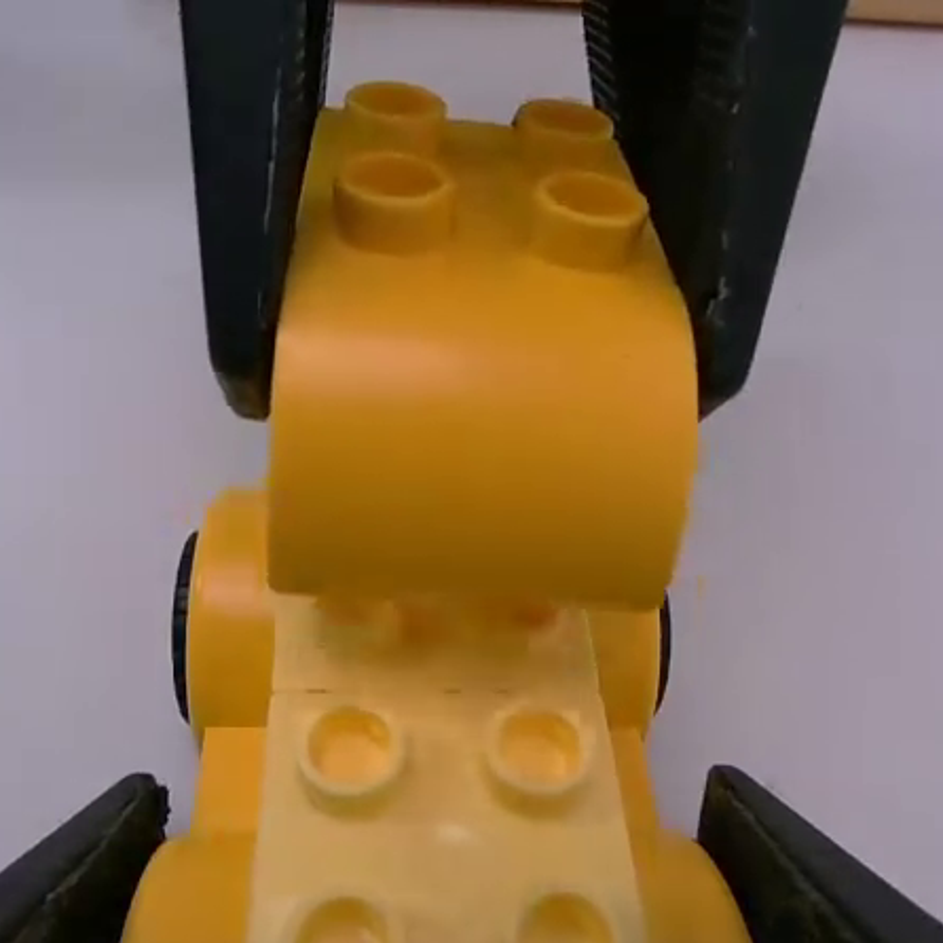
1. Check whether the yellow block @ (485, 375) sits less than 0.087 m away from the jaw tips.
yes
